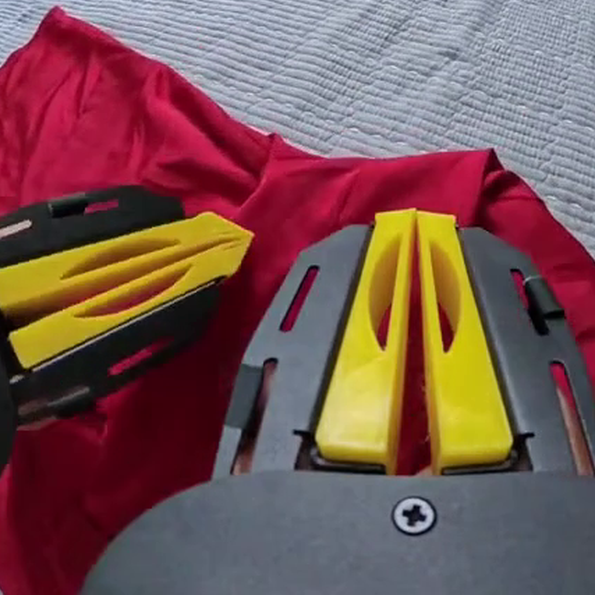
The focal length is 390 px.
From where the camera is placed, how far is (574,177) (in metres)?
0.203

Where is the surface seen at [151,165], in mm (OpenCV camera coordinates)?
(-106, -85, 261)

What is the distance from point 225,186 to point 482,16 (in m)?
0.263

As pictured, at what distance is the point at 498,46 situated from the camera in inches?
9.44

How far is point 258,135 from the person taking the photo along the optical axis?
0.242 metres

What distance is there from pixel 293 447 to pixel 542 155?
248 mm

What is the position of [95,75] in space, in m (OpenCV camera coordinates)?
(-0.202, -0.185, 0.311)

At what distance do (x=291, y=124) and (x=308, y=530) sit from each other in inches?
10.13

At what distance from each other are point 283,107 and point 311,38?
7.8 centimetres

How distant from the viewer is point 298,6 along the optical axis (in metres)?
0.292

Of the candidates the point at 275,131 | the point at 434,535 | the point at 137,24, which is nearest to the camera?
the point at 434,535

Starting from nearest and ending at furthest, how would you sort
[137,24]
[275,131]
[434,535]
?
[434,535] < [275,131] < [137,24]

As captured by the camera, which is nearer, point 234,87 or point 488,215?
point 488,215

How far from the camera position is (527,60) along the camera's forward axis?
231 mm

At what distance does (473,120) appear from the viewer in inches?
9.07

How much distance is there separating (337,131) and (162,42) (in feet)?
0.684

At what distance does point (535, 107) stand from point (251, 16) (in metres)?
0.264

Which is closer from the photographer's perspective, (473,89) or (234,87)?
(473,89)

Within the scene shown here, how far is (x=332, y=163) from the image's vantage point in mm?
215

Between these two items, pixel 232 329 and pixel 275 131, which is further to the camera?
pixel 275 131

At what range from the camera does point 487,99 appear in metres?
0.232

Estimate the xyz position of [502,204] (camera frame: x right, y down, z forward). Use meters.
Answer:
(0.108, -0.048, 0.183)

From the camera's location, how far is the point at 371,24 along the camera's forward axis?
0.888 ft
